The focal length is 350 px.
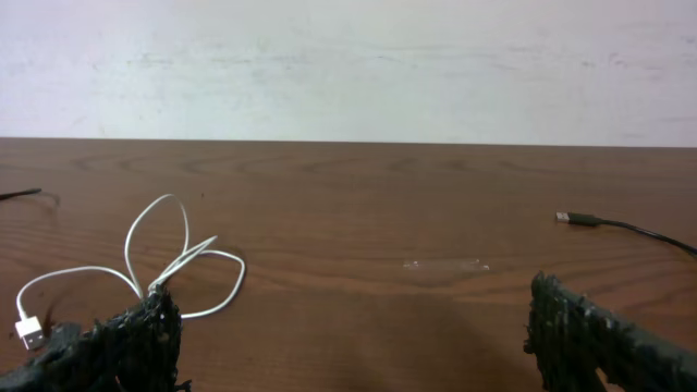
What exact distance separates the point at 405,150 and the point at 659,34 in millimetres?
386

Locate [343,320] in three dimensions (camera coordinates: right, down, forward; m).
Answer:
(-0.001, 0.107, 0.298)

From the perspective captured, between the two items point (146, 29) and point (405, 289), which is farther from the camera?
point (146, 29)

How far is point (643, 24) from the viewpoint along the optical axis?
48.8 centimetres

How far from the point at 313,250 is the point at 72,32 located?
22.38 inches

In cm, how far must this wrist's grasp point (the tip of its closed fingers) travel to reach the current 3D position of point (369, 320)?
21.6

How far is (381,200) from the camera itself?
457 millimetres

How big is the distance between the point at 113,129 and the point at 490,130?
2.251ft

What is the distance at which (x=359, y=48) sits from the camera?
1.783ft

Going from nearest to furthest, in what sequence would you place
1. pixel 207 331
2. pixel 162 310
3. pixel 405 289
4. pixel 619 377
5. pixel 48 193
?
1. pixel 619 377
2. pixel 162 310
3. pixel 207 331
4. pixel 405 289
5. pixel 48 193

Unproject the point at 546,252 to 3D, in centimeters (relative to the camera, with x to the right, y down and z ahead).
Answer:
(20.8, 6.0, 36.3)

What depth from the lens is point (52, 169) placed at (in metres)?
0.567

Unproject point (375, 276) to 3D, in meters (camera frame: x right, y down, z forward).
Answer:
(0.029, 0.079, 0.343)

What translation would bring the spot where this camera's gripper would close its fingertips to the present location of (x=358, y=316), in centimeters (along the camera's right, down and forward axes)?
(1.2, 7.0, 20.8)

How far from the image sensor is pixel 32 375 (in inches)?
2.35

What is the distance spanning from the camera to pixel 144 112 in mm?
641

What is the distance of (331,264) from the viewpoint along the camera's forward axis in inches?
14.11

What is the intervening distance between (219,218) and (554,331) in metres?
0.408

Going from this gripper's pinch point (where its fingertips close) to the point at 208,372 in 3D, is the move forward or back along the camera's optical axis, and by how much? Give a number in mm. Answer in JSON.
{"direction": "forward", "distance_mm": 167}

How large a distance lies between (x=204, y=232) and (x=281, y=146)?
246mm

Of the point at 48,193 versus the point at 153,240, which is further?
the point at 48,193

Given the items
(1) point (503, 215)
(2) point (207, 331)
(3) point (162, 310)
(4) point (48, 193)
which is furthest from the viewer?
(4) point (48, 193)

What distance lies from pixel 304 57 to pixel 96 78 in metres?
0.378

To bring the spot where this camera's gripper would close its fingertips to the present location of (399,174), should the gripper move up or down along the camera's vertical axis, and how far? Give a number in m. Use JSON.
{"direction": "up", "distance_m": 0.063}

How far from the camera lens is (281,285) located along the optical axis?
335 millimetres

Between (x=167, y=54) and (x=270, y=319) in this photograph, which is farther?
(x=167, y=54)

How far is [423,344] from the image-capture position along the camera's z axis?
27.7cm
